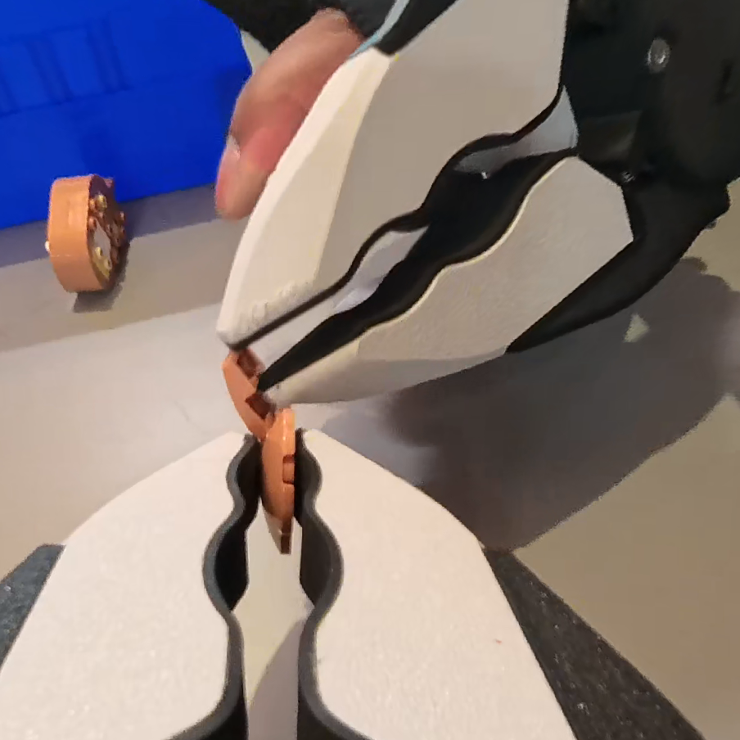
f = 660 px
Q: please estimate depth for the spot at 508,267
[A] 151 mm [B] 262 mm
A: A
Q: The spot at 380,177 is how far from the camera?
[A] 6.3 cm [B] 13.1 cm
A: B
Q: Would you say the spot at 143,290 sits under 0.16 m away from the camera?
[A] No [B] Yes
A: A
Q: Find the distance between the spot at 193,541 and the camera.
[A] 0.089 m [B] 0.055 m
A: A
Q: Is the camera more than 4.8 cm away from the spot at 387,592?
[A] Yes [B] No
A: A
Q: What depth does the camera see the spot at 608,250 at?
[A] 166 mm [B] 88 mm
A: A
